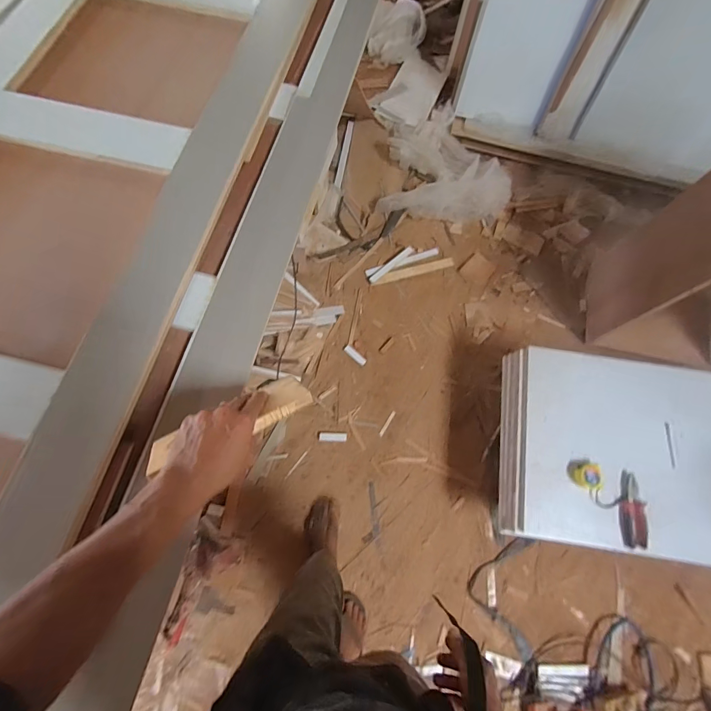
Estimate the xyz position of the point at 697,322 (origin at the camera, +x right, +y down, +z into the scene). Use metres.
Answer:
(1.416, -0.138, 1.478)

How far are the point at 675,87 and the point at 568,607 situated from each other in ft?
6.57

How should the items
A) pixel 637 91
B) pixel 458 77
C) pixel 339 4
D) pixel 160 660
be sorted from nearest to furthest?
pixel 339 4, pixel 160 660, pixel 637 91, pixel 458 77

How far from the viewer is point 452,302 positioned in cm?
150.6

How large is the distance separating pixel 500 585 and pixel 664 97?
200.2 centimetres

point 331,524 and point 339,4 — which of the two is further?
point 331,524

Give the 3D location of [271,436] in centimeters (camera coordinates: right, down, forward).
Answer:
(-30.7, 29.7, 130.5)

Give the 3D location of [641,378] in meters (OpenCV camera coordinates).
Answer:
(0.891, 0.073, 1.111)

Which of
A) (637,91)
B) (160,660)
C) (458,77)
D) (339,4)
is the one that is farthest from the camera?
(458,77)

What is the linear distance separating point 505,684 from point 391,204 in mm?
1809

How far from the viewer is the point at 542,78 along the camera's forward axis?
1.58m

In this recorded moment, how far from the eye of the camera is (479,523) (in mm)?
1233

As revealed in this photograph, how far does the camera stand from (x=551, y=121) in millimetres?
1660

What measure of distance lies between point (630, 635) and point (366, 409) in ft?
3.63

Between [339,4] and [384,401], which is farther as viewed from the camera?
[384,401]

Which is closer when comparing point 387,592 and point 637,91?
point 387,592

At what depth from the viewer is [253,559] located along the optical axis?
3.850 ft

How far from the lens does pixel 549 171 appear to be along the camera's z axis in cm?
176.0

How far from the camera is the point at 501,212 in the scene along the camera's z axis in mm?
1595

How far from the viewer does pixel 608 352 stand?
55.10 inches

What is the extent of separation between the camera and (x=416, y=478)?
128.5 centimetres

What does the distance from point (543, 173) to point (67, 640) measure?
2.20 meters

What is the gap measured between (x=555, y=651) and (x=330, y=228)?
1739 mm
